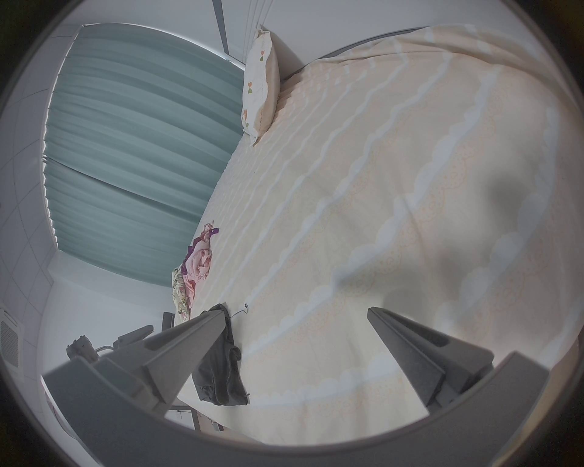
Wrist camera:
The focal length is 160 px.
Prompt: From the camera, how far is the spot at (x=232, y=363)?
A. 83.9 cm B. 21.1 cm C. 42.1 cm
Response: B

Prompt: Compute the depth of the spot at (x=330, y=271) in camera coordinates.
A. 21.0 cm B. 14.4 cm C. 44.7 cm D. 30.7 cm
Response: B

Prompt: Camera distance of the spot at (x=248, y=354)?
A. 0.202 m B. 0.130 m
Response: A

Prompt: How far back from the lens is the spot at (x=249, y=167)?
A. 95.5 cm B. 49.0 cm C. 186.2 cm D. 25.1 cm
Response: B

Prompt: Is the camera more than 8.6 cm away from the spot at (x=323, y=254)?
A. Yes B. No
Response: A

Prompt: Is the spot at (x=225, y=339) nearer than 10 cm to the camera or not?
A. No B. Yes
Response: A

